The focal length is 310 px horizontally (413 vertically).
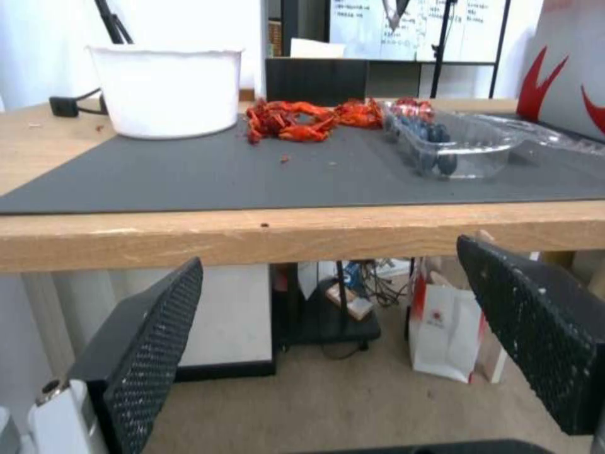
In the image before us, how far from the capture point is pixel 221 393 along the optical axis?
3.542ft

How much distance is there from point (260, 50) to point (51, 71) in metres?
0.54

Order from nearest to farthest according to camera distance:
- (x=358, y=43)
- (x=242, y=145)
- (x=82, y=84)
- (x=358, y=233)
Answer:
1. (x=358, y=233)
2. (x=242, y=145)
3. (x=82, y=84)
4. (x=358, y=43)

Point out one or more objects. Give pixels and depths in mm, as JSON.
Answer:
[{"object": "container", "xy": [441, 148], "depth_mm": 286}]

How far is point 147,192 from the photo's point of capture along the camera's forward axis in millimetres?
276

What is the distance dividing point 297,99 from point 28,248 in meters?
0.56

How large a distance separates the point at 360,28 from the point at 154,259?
2524mm

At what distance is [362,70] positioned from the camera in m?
0.69

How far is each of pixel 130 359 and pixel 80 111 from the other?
0.70 m

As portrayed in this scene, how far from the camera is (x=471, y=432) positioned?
38.66 inches

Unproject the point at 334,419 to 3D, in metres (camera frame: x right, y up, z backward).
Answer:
(0.111, -0.471, -1.011)

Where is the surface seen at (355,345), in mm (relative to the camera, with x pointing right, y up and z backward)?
(226, -359, -1262)

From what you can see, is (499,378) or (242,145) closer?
(242,145)

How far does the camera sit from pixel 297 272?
1175 millimetres

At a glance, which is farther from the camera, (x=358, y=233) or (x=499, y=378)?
(x=499, y=378)

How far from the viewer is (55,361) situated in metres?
0.85

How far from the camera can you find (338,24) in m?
2.35

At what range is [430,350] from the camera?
1.13 metres
